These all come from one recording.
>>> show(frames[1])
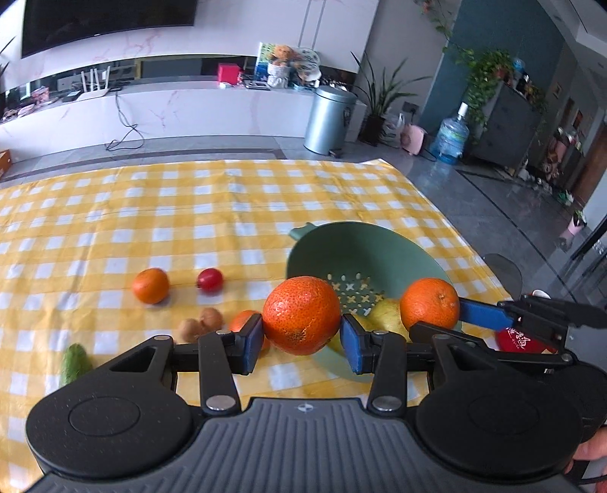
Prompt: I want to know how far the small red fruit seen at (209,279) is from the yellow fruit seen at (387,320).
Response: 201 millimeters

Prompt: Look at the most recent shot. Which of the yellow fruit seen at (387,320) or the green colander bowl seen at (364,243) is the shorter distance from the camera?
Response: The yellow fruit

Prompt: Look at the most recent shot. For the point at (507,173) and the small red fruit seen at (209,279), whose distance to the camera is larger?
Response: The point at (507,173)

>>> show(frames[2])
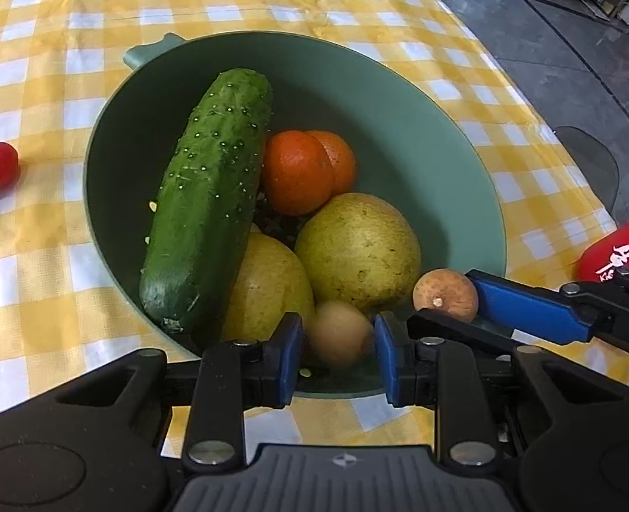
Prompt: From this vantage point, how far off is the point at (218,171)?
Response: 159 millimeters

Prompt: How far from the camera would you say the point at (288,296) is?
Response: 179 millimeters

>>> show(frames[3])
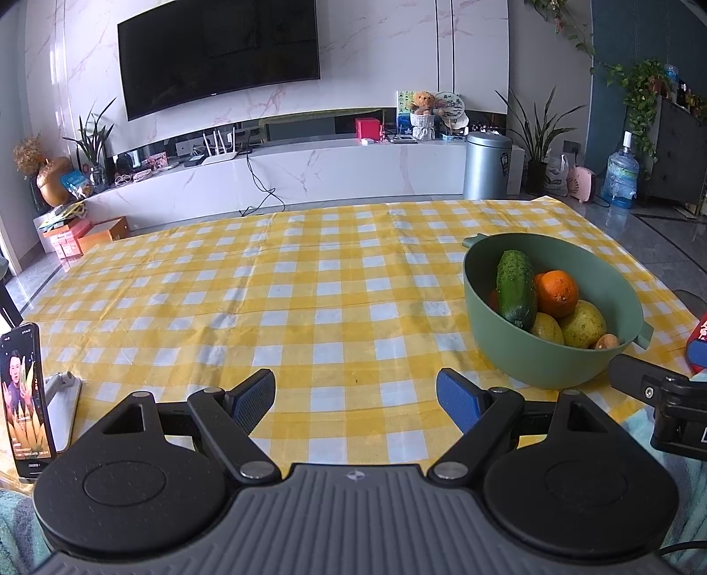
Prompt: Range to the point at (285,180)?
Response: 1698 millimeters

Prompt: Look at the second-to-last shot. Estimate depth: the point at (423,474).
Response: 58 millimeters

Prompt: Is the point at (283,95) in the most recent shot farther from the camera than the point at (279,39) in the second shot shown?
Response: Yes

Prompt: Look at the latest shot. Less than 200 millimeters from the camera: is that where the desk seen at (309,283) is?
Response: No

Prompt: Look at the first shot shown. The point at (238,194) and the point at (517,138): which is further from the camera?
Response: The point at (517,138)

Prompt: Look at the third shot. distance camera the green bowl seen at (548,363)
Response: 224 millimeters

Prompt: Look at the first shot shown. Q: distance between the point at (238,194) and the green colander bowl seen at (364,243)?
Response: 239 millimeters

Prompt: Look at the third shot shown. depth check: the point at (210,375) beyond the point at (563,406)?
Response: Yes

